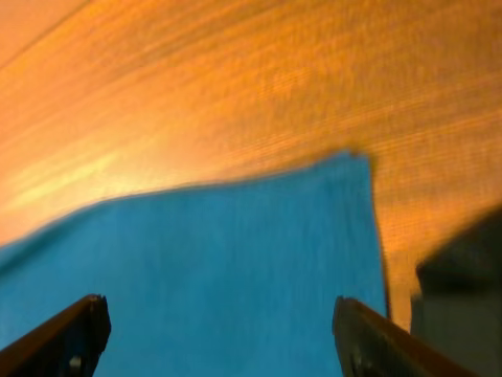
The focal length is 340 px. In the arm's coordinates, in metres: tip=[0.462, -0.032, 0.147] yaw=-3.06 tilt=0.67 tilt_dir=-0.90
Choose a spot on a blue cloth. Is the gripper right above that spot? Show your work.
Blue cloth: pixel (220, 263)
Where the gripper would land: (311, 260)
Offset right in the image ≈ -0.071 m
Offset up in the image ≈ -0.005 m
Image right, in the arm's axes = (cos(yaw), sin(yaw)) = (cos(-3.06), sin(-3.06)) = (-0.997, -0.082)
Image up, in the arm's axes = (-sin(yaw), cos(yaw)) = (0.082, -0.997)
Move = offset right · image right + offset up · image up = -0.071 · (-0.997, -0.082) + (-0.005) · (0.082, -0.997) = (0.070, 0.011) m
Target = tip + move = (0.462, -0.032) + (0.070, 0.011) = (0.532, -0.021) m
Distance to move = √(0.070² + 0.011²) = 0.071 m
Lined up (within 0.02 m)? 0.071 ≥ 0.02, so no
